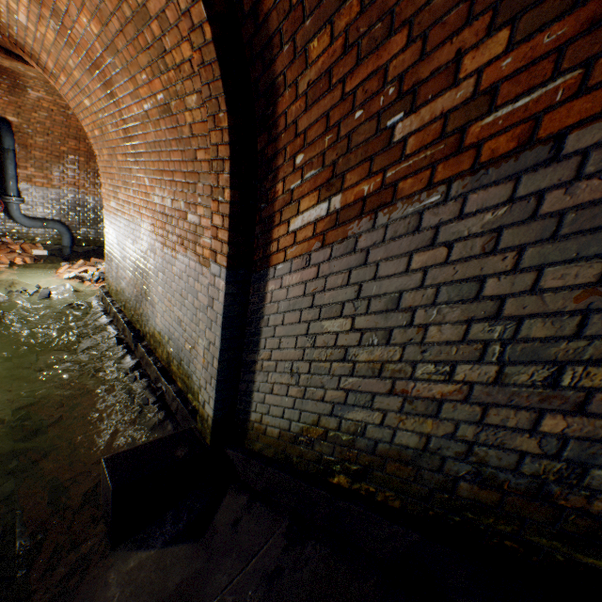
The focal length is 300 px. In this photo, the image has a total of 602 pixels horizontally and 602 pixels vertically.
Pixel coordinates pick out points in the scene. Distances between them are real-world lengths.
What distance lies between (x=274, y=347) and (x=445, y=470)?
125 cm

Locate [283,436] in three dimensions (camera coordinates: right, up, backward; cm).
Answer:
(-13, -98, -217)

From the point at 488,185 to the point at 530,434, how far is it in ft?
3.02

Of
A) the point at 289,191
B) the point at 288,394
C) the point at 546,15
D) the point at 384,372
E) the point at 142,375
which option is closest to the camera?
the point at 546,15

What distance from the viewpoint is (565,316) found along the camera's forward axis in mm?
995

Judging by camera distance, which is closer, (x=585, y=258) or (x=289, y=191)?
(x=585, y=258)

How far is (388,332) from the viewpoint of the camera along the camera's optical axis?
4.86ft

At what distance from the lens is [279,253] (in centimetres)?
203

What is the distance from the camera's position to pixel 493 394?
3.83 feet

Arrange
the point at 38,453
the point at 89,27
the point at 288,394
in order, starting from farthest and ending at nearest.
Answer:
the point at 38,453
the point at 89,27
the point at 288,394

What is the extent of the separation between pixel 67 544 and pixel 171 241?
282 centimetres

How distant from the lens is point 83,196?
9.38 metres

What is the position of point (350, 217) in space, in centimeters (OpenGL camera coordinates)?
(26, 44, -158)

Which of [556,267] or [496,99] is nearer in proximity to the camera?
[556,267]

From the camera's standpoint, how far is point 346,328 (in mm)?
1672

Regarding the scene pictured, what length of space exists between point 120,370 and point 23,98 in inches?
307

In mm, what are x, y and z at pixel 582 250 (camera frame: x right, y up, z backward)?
(890, 159, -951)

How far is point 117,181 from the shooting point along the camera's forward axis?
16.0 ft

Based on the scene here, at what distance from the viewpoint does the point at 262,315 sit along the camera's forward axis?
2.24 metres

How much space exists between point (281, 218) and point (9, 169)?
9527 mm

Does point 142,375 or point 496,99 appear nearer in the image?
point 496,99

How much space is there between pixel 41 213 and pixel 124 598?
1058 cm

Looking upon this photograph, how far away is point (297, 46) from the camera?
1.57 metres
